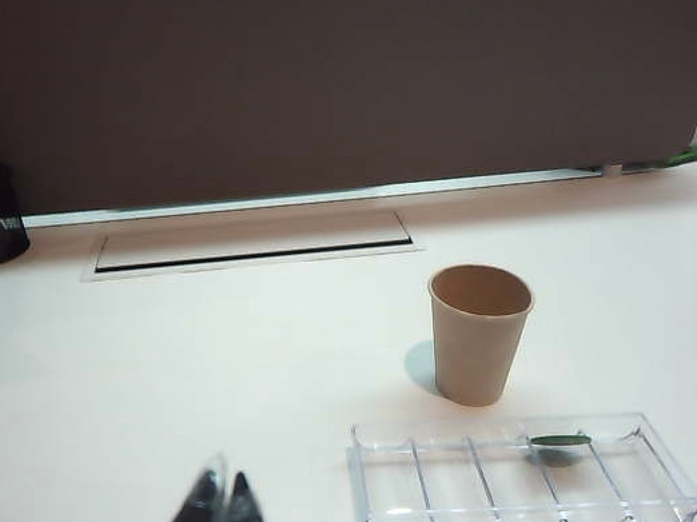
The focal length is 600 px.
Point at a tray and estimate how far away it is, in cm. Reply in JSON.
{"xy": [431, 479], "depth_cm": 41.6}
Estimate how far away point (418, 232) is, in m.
0.731
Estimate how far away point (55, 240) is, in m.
0.766
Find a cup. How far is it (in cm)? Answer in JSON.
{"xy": [481, 302], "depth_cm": 49.5}
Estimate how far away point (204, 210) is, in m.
0.823
